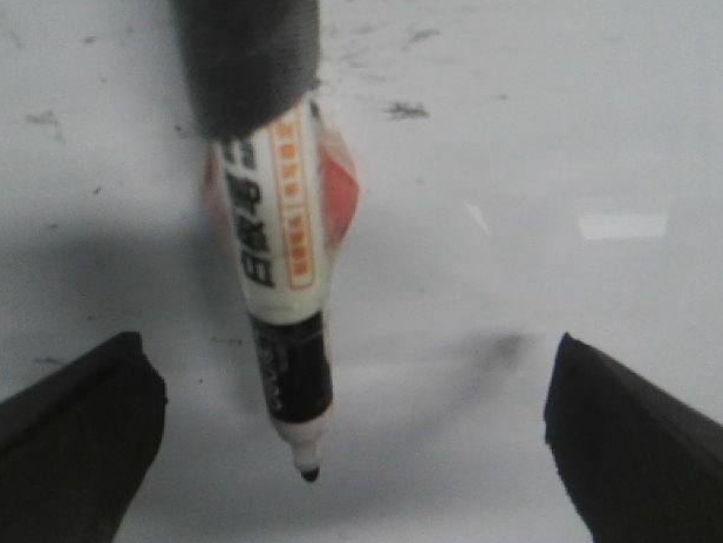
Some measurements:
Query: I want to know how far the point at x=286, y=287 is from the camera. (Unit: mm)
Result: About 101 mm.
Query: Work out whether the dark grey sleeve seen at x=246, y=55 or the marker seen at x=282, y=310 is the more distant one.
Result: The marker.
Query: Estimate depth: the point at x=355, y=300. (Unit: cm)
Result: About 14.8 cm.
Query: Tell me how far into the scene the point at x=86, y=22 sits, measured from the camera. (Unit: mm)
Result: About 100 mm.
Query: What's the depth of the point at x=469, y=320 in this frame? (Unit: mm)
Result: About 152 mm.
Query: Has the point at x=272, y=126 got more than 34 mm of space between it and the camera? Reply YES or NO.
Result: YES.
